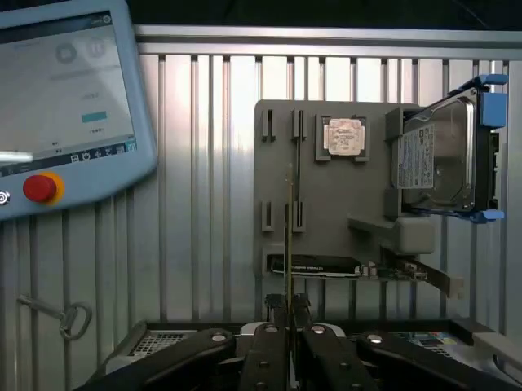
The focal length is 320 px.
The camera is 401 mm above the table.
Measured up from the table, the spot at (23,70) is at 28 mm.
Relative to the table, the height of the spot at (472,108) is 152 mm.
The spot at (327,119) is 18 mm above the table.
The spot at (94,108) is 31 mm above the table.
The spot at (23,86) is 28 mm above the table.
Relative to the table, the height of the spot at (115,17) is 32 mm.
